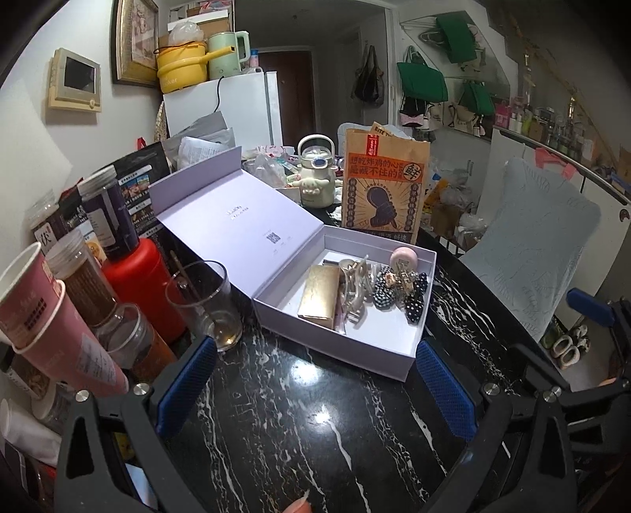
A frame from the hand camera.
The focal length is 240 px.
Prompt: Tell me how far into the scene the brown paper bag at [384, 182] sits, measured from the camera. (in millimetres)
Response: ~400 millimetres.

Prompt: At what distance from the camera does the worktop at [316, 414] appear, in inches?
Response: ~9.8 inches.

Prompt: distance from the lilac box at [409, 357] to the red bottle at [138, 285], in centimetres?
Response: ~34.1 centimetres.

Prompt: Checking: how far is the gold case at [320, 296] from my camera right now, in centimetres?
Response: ~31.6 centimetres.

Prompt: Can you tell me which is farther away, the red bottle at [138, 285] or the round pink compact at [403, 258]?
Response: The round pink compact.

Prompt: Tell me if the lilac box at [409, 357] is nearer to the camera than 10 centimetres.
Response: No.

